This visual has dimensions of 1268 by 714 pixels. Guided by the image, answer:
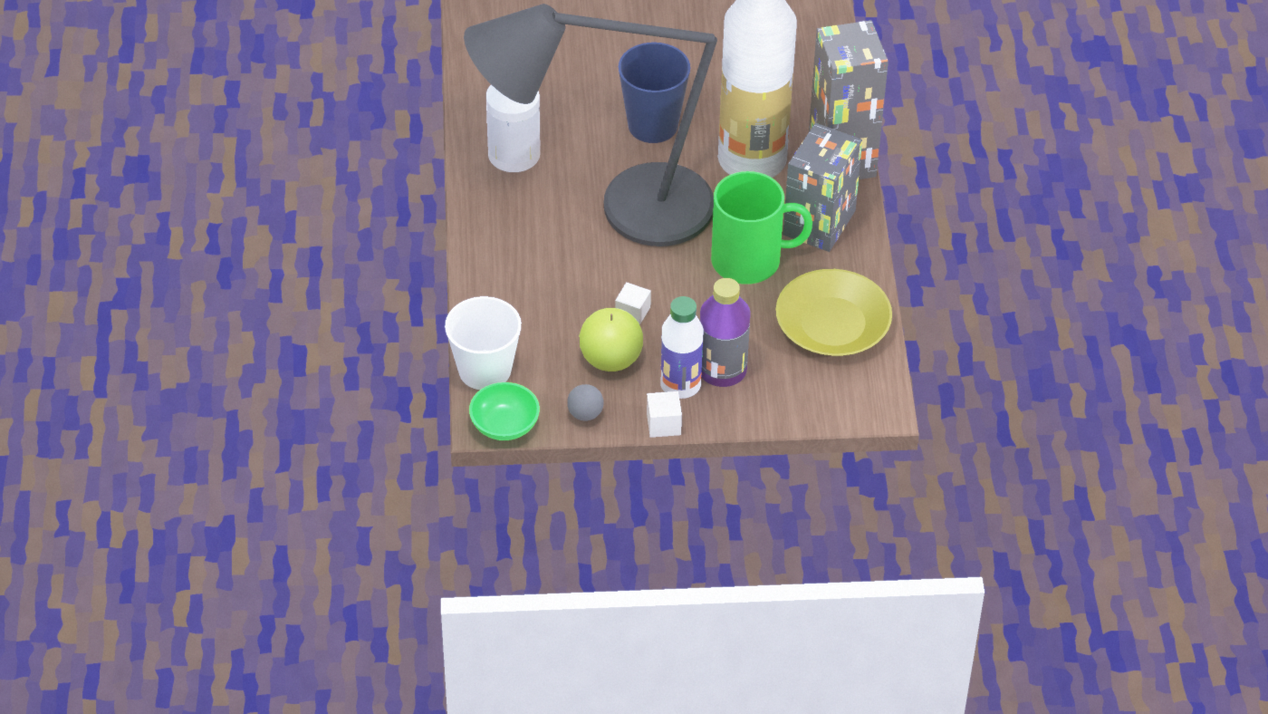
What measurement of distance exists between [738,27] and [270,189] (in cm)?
162.3

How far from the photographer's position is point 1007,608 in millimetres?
4531

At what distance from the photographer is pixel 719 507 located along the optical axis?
464.9 cm

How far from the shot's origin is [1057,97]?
17.223 ft

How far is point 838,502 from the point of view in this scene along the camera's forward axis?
465.9 cm

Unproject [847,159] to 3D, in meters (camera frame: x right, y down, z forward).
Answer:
(0.258, -0.240, 3.663)

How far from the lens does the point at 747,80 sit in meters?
3.683

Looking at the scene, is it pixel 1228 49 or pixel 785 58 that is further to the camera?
pixel 1228 49

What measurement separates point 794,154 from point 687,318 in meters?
0.302

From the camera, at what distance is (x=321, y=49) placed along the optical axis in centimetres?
530.6

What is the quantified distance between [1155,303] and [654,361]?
5.120 ft

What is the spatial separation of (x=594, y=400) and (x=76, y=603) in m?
1.304

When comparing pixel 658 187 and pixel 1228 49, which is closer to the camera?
pixel 658 187

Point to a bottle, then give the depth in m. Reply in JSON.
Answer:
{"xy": [725, 335], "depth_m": 3.521}

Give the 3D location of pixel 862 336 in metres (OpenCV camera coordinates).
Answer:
(0.275, -0.024, 3.636)

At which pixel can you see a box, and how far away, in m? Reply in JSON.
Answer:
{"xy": [850, 86], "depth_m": 3.687}

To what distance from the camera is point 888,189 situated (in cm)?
509.9

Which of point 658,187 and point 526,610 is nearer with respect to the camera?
point 526,610

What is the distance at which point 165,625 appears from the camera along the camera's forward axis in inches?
176.84
